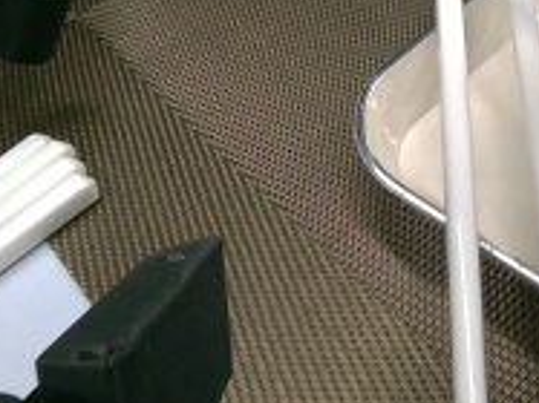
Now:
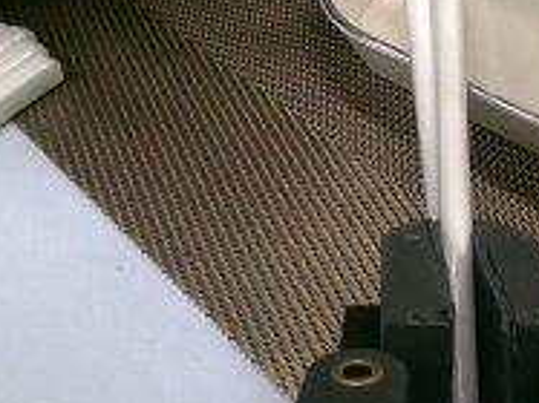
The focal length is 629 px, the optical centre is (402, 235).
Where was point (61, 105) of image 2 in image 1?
[95, 226]
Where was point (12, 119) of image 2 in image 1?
[47, 240]
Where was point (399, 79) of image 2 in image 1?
[434, 222]
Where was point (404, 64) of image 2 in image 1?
[441, 219]
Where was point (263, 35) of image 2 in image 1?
[299, 157]
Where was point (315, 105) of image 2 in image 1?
[348, 242]
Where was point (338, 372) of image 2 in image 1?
on the gripper
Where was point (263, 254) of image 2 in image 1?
out of view
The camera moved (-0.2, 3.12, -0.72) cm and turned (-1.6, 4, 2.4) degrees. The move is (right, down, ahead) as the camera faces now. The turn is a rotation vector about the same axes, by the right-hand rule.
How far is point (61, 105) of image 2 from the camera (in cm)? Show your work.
Same point in image 1: (95, 226)
Lens distortion: small
Without the rotation = (95, 226) rotated by (1.6, -4, -2.4) degrees = (38, 222)
Disparity in y = 222 - 105 = 117 px
Pixels from centre = 222 - 235 = -13 px
Depth = (focal length · move down - pixels from centre · move ahead) / disparity = (629 · 3.12 - (-13) · (-0.72)) / 117 = (1962.48 - 9.36) / 117 = 1953.12 / 117 = 16.7 cm
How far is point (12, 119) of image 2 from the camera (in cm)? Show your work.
Same point in image 1: (47, 240)
Lens distortion: small
Without the rotation = (47, 240) rotated by (1.6, -4, -2.4) degrees = (-13, 239)
Disparity in y = 239 - 119 = 120 px
Pixels from centre = 239 - 235 = 4 px
Depth = (focal length · move down - pixels from centre · move ahead) / disparity = (629 · 3.12 - 4 · (-0.72)) / 120 = (1962.48 - (-2.88)) / 120 = 1965.36 / 120 = 16.4 cm
